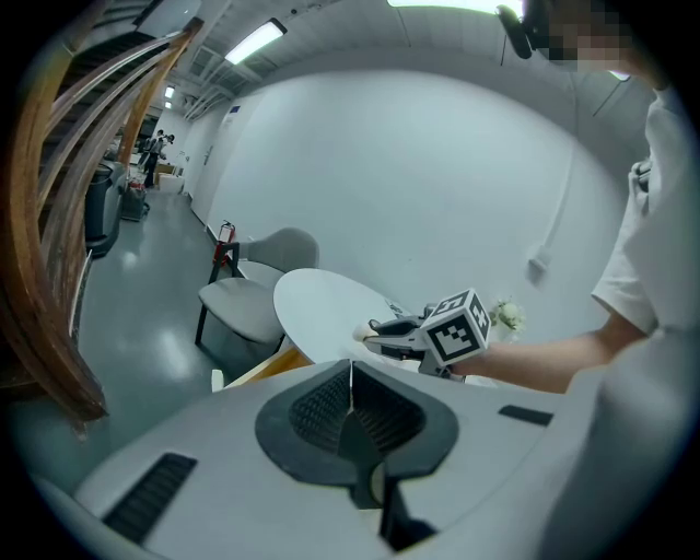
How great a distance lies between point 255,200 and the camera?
1.273 metres

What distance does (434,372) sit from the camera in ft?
0.670

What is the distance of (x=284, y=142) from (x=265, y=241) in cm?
95.3

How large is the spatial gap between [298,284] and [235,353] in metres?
0.809

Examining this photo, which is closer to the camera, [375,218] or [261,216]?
[375,218]

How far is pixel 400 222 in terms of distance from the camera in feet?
2.551

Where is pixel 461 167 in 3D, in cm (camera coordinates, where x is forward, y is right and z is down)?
(62.1, 54.5, -54.1)

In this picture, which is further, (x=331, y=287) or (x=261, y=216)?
(x=261, y=216)

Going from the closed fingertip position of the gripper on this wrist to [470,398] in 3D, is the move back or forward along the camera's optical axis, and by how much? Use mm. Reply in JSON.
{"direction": "back", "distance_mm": 61}

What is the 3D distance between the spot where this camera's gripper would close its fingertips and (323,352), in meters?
0.223

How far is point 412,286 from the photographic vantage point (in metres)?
0.778

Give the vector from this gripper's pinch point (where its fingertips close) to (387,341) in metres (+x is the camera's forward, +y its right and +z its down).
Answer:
(0.149, 0.056, 0.051)

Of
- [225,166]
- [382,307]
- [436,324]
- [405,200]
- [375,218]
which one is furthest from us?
[225,166]

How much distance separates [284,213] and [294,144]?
0.580 m

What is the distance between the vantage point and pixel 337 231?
0.933 meters

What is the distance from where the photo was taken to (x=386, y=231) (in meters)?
0.813

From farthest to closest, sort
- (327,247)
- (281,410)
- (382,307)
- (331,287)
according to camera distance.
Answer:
1. (327,247)
2. (382,307)
3. (331,287)
4. (281,410)

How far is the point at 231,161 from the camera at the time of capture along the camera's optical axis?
1488mm

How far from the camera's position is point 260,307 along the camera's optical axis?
74.5 centimetres

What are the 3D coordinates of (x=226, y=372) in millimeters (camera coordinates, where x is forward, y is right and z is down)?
(731, -686, 527)

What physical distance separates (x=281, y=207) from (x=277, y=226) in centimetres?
15.1

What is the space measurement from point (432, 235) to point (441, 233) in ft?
0.139

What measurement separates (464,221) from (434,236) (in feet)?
0.518

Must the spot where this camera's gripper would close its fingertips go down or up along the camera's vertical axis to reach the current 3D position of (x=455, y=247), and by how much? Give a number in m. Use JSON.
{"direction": "up", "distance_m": 0.198}

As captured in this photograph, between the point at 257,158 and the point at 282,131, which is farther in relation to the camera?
the point at 257,158

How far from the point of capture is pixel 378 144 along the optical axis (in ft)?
2.565

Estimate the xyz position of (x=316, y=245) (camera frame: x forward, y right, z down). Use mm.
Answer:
(930, -186, -193)
